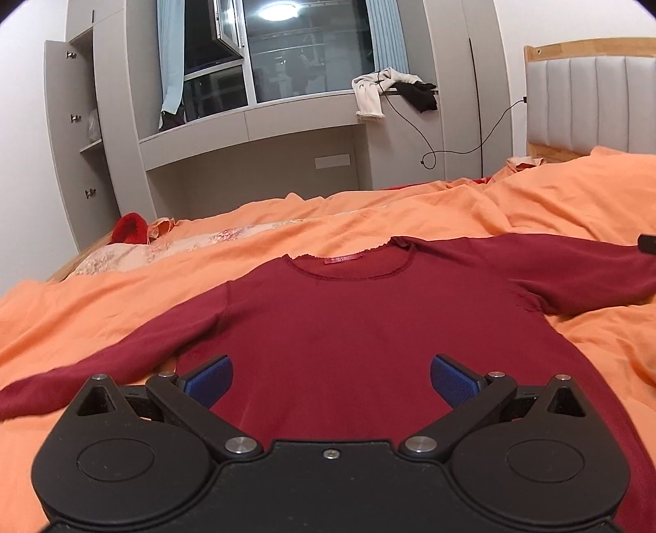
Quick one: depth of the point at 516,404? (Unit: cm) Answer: about 8.3 centimeters
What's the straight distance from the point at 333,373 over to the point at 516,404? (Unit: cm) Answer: about 20.0 centimeters
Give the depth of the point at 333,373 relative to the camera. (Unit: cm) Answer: about 26.9 centimeters
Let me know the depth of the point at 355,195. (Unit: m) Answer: about 1.220 meters
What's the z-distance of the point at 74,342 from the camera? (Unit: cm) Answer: about 35.7 centimeters
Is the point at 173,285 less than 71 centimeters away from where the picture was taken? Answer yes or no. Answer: yes
